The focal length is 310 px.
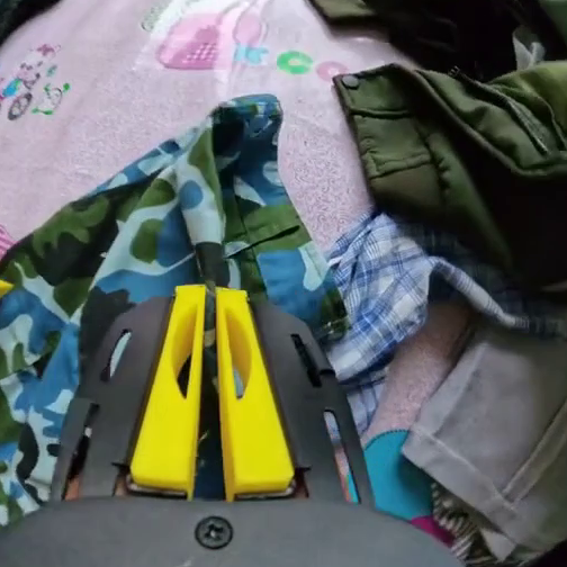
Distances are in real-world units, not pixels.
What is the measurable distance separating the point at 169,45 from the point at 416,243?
0.400 metres

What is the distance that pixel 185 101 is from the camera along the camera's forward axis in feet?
1.046

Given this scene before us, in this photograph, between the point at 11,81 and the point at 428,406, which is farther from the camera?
the point at 11,81

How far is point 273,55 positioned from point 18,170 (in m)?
0.373

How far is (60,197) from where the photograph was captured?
296 mm

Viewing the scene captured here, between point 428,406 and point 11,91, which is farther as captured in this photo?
point 11,91

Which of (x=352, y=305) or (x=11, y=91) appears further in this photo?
(x=11, y=91)

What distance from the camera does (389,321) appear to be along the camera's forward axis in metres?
0.227

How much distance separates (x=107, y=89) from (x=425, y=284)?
0.434 meters

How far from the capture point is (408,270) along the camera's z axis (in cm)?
23.8

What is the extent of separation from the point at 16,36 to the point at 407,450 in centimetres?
95.9

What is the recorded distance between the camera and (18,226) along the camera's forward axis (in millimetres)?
289

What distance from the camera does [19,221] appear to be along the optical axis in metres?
0.291

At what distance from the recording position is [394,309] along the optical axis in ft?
0.747

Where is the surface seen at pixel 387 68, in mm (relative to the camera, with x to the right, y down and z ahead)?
(126, -230, 295)

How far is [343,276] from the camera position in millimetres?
251

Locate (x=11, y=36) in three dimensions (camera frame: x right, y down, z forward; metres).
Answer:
(-0.563, -0.574, 0.387)

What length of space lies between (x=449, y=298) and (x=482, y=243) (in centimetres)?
6.5

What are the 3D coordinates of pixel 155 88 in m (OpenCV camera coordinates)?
(-0.147, -0.246, 0.325)

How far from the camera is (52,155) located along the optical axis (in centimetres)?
30.9

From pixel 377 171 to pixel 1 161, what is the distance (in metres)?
0.496
